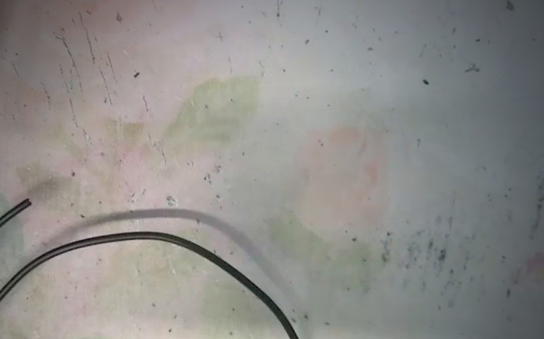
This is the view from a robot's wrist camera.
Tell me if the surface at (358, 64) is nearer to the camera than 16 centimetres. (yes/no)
No
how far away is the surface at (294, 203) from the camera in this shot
Somewhere near 19.1 centimetres.
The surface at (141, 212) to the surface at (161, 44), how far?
Roughly 7.6 centimetres.
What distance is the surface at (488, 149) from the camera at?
Roughly 20.6 centimetres.
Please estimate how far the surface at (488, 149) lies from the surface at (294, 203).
Just about 8.6 centimetres.
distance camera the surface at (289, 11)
Maybe 20.8 centimetres.
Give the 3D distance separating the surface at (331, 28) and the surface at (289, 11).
Close to 2.1 centimetres.
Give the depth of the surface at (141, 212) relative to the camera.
About 18.2 centimetres.
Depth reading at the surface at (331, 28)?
That's 20.8 centimetres.
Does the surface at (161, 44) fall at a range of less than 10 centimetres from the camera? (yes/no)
No
